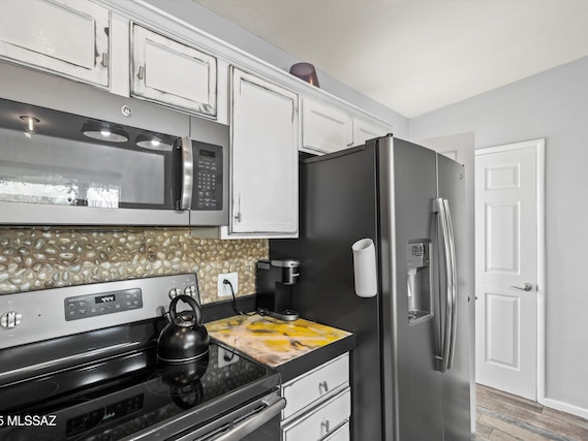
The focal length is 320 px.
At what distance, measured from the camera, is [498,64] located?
2.43 m

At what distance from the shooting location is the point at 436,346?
1.53 meters

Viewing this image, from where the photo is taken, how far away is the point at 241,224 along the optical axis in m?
1.37

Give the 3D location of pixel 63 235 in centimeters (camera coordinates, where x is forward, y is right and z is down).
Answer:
(120, -86, 6)

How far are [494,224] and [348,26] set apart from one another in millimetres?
2101

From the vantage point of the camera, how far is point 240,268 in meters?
1.76

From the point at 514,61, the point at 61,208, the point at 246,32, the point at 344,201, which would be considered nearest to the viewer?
the point at 61,208

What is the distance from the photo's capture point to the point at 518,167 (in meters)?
2.67

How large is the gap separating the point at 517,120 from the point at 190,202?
2.89 metres

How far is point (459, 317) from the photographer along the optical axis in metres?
1.80

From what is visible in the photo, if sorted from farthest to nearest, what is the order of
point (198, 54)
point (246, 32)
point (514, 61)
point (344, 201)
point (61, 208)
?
point (514, 61), point (246, 32), point (344, 201), point (198, 54), point (61, 208)

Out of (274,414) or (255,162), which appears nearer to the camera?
(274,414)

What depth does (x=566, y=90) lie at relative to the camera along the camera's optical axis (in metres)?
2.48

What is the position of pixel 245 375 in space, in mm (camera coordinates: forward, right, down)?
(1048, -160, 512)

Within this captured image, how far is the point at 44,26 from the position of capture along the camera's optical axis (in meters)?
0.89

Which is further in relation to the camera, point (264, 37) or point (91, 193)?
point (264, 37)

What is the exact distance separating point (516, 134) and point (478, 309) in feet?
5.17

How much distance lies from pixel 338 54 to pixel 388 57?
377mm

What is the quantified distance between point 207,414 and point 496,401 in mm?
2768

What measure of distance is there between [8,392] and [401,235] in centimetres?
144

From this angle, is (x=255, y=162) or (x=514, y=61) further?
(x=514, y=61)

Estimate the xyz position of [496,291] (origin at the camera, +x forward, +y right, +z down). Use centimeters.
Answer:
(279, 179, 63)

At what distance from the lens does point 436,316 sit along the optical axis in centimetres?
153
